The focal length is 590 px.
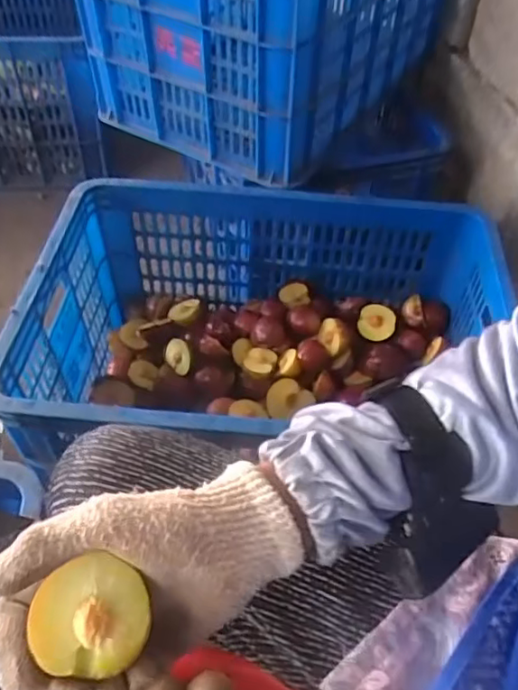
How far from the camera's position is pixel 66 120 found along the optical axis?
1.160m

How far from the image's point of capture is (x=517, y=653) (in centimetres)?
34.7

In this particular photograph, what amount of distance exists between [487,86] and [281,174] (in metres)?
0.407

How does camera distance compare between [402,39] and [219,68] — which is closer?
[219,68]

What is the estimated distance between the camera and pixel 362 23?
76.2 cm

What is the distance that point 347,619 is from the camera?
14.07 inches

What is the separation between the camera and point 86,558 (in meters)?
0.250

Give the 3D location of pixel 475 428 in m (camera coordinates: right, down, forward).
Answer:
(0.112, 0.043, 0.302)

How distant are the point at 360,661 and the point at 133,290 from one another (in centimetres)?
66.3

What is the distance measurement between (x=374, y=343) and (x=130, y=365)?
1.158 feet

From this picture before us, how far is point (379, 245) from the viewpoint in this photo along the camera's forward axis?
2.655ft

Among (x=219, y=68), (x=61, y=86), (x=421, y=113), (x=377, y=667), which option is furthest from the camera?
(x=61, y=86)

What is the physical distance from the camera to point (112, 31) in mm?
773

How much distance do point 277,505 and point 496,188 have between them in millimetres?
807

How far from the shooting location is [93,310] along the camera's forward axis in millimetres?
821

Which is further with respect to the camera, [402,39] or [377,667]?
[402,39]

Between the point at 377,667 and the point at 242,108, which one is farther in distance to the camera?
the point at 242,108

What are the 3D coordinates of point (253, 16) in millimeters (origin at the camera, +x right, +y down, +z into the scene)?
(-6, -360, 639)

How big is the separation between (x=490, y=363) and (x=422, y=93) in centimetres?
81.7

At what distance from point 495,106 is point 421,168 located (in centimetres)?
15.6

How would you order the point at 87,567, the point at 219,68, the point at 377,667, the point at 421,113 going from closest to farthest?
the point at 87,567 < the point at 377,667 < the point at 219,68 < the point at 421,113

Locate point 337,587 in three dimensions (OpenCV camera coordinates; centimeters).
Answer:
(4.8, 14.8, 36.0)

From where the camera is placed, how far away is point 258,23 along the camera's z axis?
0.641m
